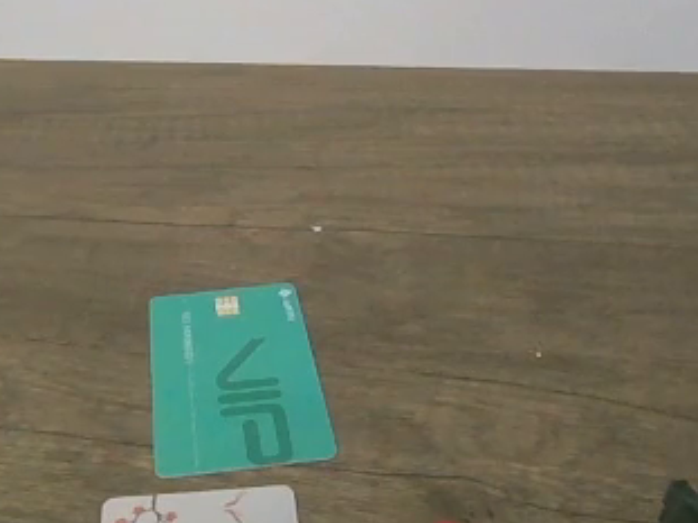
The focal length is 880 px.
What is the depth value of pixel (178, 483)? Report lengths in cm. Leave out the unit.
25
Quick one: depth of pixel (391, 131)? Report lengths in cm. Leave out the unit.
43
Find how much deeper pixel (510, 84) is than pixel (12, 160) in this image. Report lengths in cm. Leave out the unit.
7
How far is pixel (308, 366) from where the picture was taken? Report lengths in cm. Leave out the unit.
29
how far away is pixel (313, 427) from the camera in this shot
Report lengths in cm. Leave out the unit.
27
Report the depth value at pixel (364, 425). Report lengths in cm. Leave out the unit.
27
